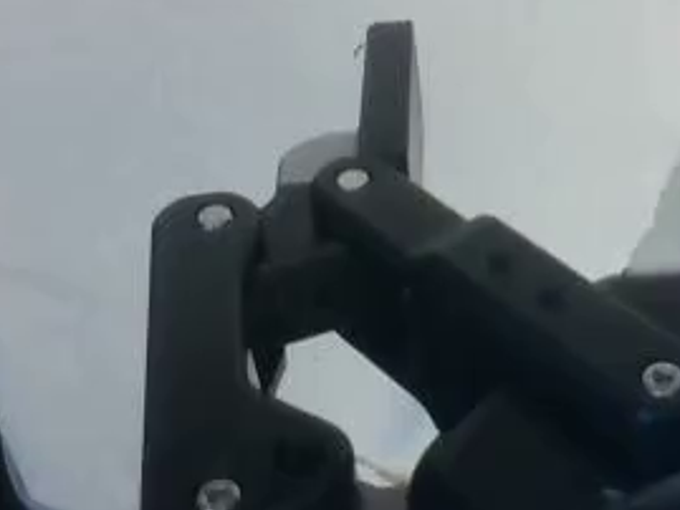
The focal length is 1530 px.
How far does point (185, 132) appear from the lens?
710mm

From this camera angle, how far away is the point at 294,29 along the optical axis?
66.3 centimetres

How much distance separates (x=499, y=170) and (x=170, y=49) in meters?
0.160

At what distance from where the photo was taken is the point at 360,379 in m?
0.829

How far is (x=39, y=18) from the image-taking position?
0.669m

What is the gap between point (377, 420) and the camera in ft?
2.776

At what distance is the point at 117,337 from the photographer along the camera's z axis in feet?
2.685

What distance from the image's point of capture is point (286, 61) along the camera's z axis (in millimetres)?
676

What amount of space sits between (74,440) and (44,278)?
0.133 m

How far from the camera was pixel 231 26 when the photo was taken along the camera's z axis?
2.179 ft

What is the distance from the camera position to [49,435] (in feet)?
2.892

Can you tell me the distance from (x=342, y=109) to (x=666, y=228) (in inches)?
6.70

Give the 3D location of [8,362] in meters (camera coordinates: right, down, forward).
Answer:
(-0.173, 0.057, 0.838)

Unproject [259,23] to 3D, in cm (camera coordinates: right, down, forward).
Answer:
(-3.4, -9.9, 66.2)

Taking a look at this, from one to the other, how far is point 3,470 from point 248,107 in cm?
33.2

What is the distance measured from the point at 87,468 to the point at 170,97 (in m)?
0.292

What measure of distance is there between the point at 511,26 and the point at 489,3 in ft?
0.051

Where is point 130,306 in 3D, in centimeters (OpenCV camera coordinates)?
(-10.6, 2.7, 80.2)
